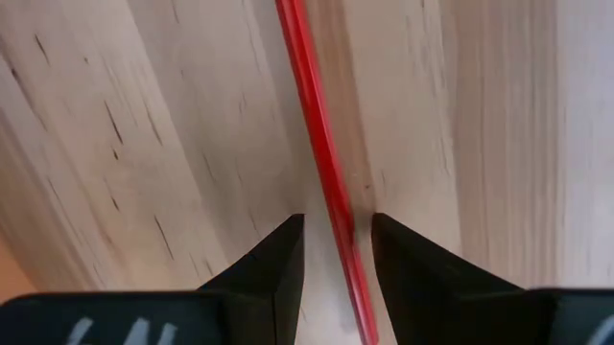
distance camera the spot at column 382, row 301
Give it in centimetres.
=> 12.4 centimetres.
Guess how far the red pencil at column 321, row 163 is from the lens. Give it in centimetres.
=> 10.4 centimetres.
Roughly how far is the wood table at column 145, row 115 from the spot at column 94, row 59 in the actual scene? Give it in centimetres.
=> 2.2 centimetres.
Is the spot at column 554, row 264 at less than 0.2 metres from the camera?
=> Yes.
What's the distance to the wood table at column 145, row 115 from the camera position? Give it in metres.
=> 0.103 metres.
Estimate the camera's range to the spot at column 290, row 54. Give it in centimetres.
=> 9.3 centimetres.
